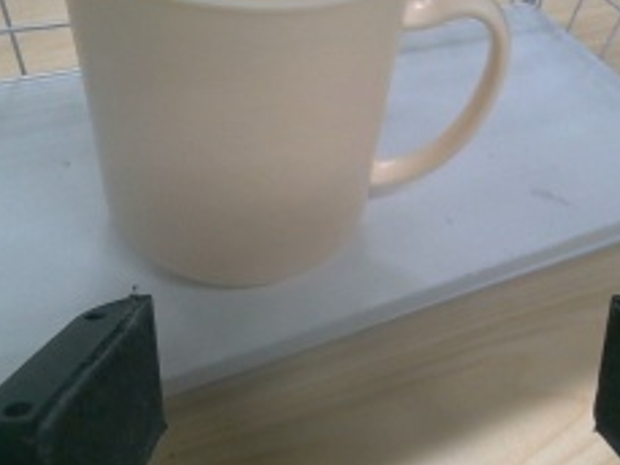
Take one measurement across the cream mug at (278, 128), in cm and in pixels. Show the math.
True size ~ 10.9 cm
Edges: (96, 128), (477, 128)
Size in pixels = 477 - 96 = 381 px
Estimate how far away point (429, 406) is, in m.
0.184
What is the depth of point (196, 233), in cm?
16.2
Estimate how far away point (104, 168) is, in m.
0.166
